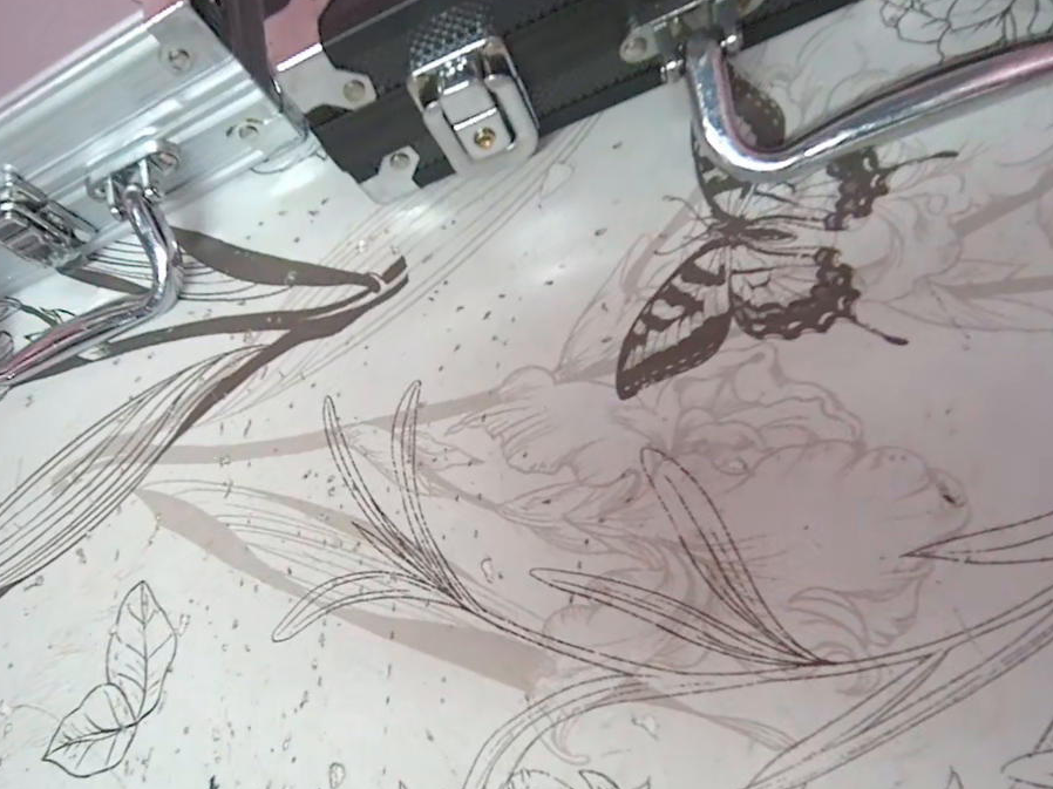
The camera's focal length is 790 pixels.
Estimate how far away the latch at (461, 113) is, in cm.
20.7
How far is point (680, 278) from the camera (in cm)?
21.2
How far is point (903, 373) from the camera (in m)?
0.19
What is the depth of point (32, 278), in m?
0.32
